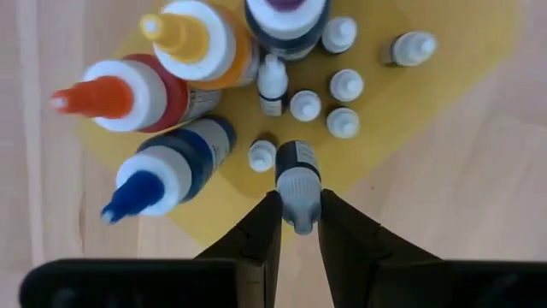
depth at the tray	19 centimetres.
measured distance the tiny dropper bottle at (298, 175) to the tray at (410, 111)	13 centimetres.
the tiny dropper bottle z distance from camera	10 centimetres.
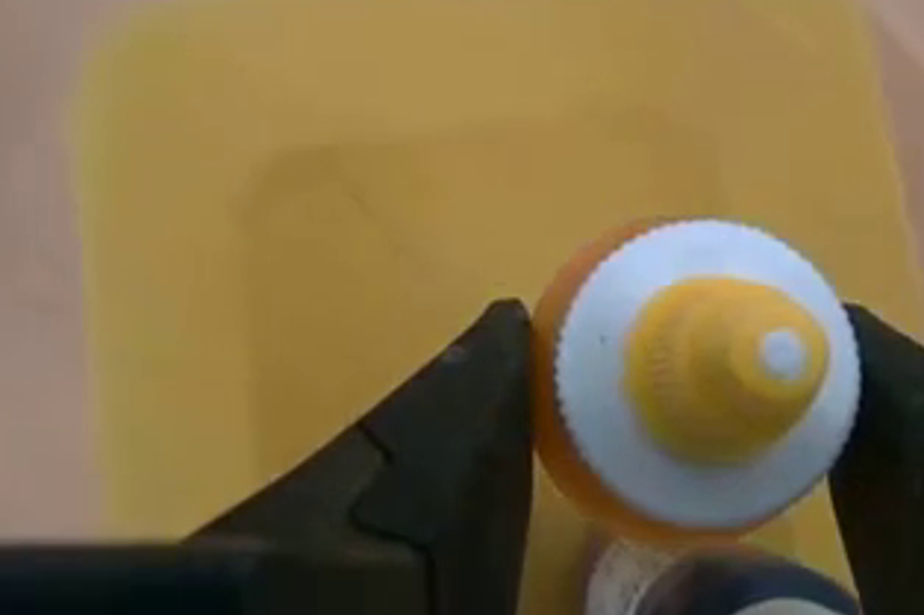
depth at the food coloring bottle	8 centimetres.
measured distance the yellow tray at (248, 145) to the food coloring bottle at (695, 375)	15 centimetres.
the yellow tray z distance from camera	20 centimetres.
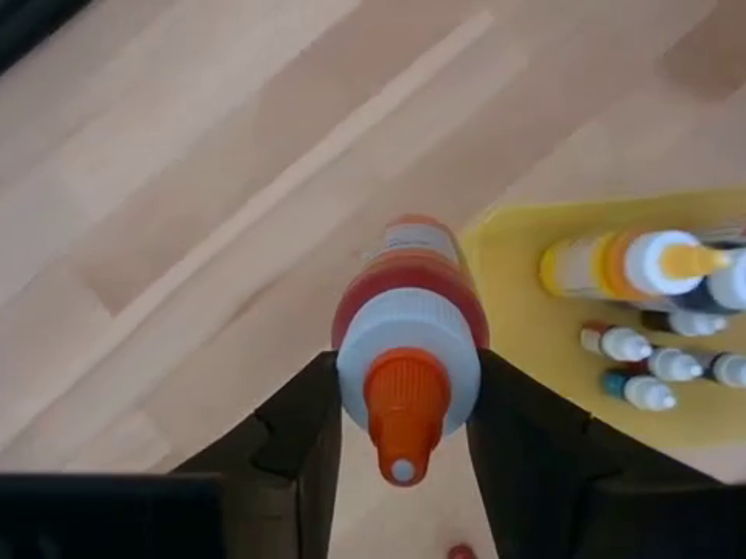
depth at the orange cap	8 centimetres.
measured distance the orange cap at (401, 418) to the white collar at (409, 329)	2 centimetres.
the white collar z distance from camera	10 centimetres.
